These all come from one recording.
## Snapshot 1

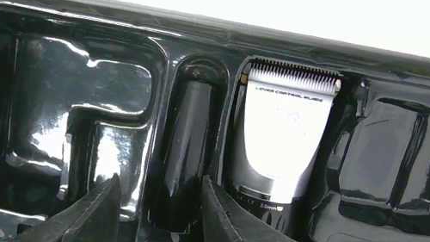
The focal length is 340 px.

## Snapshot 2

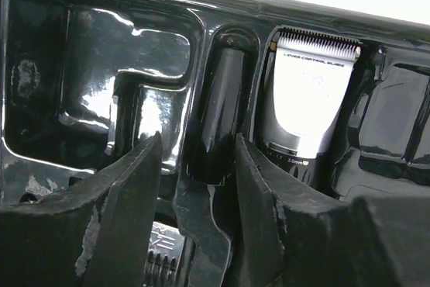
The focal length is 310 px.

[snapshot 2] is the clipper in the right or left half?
Right

